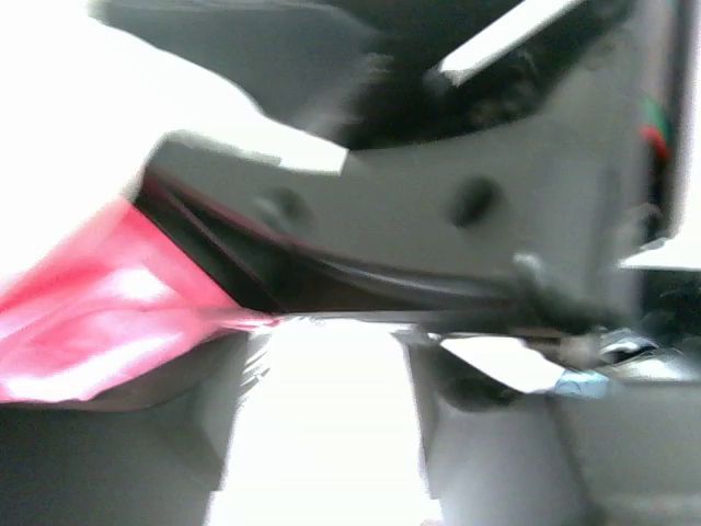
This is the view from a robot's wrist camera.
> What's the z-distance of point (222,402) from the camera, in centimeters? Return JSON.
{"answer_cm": 10}
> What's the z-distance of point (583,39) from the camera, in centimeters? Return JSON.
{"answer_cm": 8}
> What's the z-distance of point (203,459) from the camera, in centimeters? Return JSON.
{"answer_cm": 9}
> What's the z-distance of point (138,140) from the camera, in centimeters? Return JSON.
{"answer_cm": 10}
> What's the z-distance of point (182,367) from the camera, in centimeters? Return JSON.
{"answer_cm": 9}
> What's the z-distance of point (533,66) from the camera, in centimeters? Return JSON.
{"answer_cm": 9}
